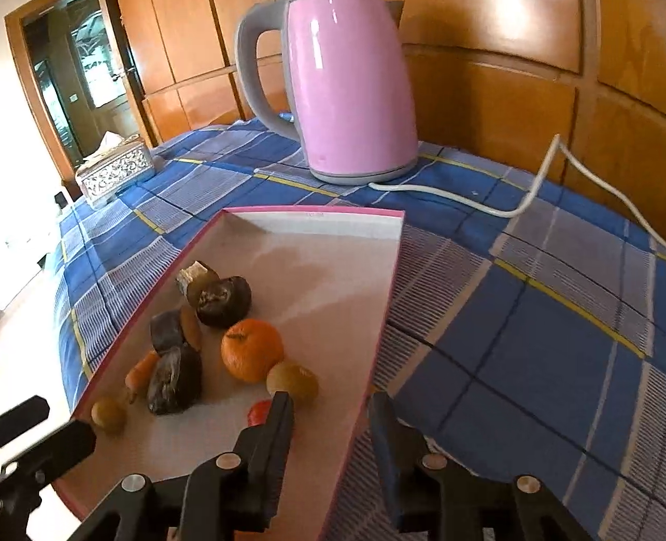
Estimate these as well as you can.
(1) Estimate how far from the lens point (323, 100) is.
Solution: Around 311mm
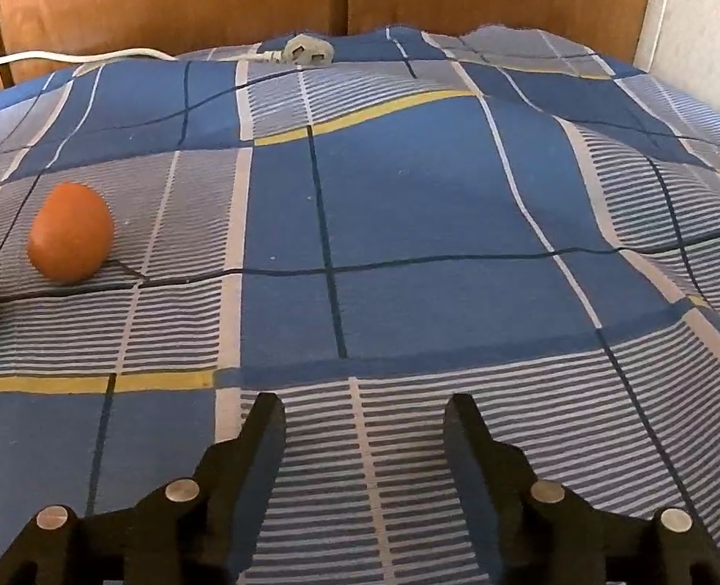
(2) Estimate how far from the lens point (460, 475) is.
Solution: Around 94mm
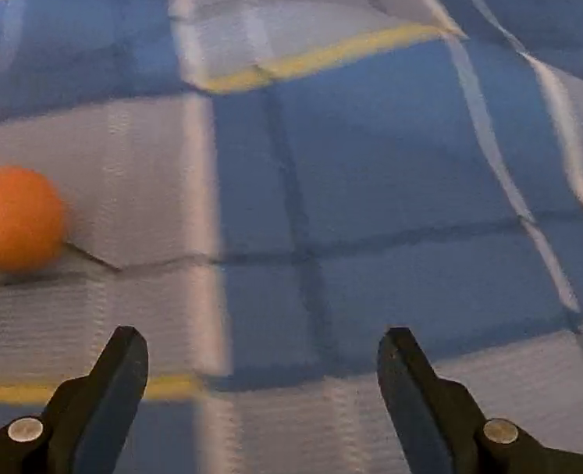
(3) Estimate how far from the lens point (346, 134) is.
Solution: Around 212mm
